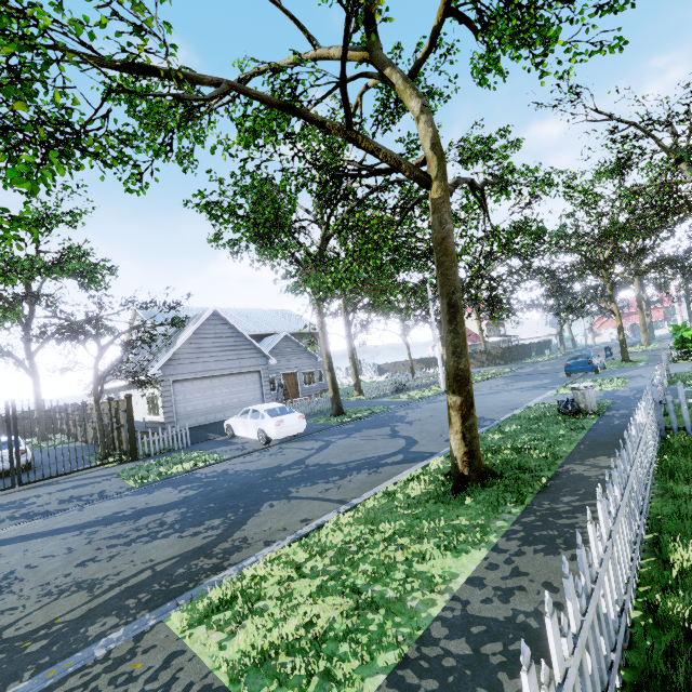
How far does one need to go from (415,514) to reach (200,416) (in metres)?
14.8

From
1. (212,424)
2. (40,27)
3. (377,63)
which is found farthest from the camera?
(212,424)

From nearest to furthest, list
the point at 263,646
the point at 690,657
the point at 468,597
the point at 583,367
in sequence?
1. the point at 690,657
2. the point at 263,646
3. the point at 468,597
4. the point at 583,367

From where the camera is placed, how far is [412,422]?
14.3 m

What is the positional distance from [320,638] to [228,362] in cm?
1711

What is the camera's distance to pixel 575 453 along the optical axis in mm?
7438

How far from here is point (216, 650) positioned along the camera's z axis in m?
3.44

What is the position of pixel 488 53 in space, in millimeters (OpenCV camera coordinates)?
(3670, -7548, 8930)

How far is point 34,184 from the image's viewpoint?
3.46m

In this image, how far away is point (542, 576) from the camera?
3.73 m

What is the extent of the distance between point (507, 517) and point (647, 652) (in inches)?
100

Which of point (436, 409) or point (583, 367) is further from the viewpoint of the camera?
point (583, 367)

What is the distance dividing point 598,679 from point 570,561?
2078mm

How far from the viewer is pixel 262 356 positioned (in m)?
20.7

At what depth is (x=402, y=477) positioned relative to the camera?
7.75 m

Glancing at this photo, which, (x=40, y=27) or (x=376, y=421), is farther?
(x=376, y=421)

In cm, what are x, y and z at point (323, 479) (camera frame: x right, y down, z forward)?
(-54, 327, 848)

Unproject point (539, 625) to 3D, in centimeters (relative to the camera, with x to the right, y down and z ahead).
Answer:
(173, 251, 311)

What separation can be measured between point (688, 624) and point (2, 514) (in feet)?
44.7

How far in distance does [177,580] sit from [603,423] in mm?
10624

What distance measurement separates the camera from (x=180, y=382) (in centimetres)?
1731

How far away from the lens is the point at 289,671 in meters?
3.02

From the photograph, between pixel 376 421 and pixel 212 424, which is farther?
pixel 212 424
